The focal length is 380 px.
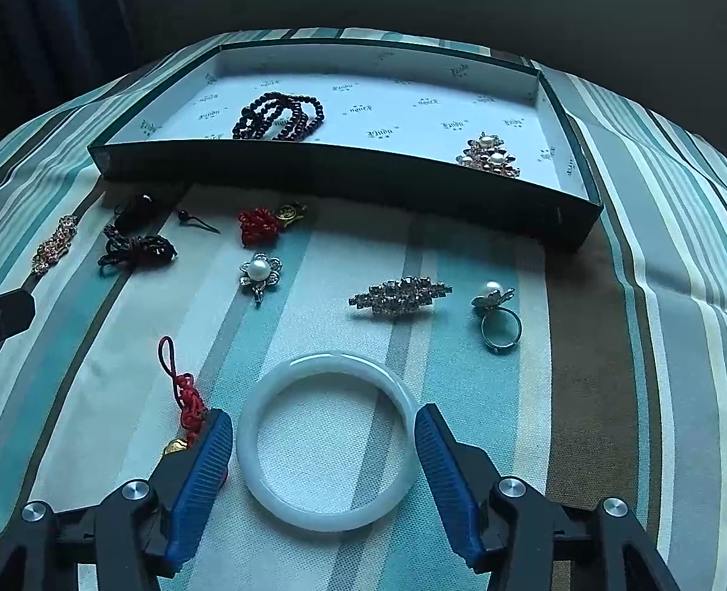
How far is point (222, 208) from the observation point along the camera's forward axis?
20.6 centimetres

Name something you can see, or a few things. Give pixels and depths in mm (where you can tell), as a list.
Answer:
- pearl flower brooch [262, 274]: 170 mm
- white bangle [326, 442]
- red tassel charm [189, 402]: 129 mm
- dark green tray [350, 167]: 186 mm
- red knot charm [259, 225]: 184 mm
- crystal brooch [399, 296]: 162 mm

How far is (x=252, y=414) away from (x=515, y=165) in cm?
22.5

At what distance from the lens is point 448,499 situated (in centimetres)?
8.2

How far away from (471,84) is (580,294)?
0.793 feet

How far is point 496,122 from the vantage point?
0.271m

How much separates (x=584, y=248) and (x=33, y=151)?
545 millimetres

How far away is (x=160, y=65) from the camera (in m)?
0.458

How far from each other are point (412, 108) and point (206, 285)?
21.6cm

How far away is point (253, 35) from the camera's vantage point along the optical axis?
0.495m

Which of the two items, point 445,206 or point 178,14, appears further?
point 178,14

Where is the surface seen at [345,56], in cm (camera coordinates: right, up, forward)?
(-1.1, 23.6, 31.4)

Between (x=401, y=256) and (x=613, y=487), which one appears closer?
(x=613, y=487)

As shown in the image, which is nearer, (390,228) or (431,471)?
(431,471)

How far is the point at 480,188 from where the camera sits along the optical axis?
177 mm

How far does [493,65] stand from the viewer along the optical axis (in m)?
0.289

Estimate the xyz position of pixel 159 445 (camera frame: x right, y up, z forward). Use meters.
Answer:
(-0.082, -0.060, 0.127)

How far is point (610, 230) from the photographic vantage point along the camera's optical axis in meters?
0.203
